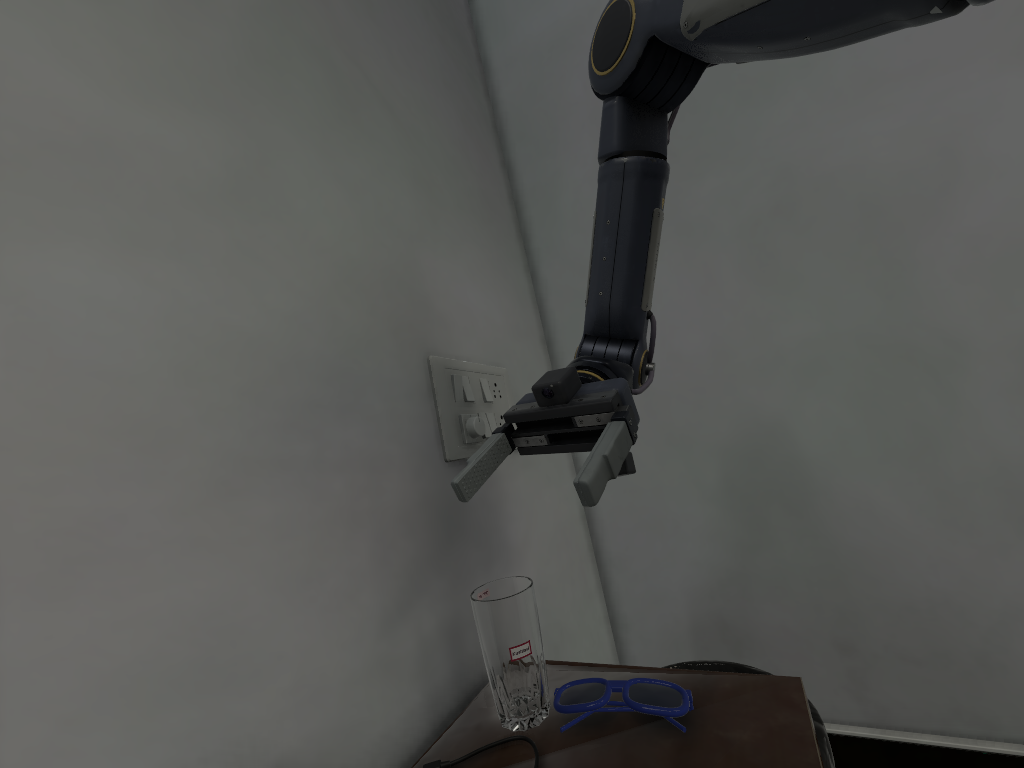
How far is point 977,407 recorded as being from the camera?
2.080 ft

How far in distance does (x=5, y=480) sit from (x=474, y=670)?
0.48 meters

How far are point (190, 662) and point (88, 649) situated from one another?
0.06 meters

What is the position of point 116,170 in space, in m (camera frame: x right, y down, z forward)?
(-0.314, -0.170, 0.317)

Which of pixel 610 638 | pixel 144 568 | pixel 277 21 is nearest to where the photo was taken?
pixel 144 568

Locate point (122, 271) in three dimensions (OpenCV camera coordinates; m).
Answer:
(-0.296, -0.085, 0.303)

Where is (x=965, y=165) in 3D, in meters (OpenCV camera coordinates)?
(0.744, -0.359, 0.656)

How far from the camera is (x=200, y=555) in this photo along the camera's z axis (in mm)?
298

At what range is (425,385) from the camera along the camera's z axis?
569 mm

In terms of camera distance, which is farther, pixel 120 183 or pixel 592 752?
pixel 592 752

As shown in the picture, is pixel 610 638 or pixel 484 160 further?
pixel 484 160

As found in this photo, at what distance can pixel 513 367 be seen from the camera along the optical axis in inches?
32.31

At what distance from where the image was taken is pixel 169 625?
0.898 ft

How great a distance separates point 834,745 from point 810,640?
0.528ft

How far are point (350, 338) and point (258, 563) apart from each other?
0.820 ft

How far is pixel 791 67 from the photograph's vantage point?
0.78m

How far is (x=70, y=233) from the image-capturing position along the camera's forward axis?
0.28 m

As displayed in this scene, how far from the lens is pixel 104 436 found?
27.1cm

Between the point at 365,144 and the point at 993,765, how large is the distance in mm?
1316

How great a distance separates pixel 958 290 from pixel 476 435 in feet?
2.68

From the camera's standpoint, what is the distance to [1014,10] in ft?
2.09

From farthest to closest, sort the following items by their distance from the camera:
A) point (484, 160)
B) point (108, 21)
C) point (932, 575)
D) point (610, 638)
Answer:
point (484, 160), point (610, 638), point (932, 575), point (108, 21)

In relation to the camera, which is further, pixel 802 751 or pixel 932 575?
pixel 932 575
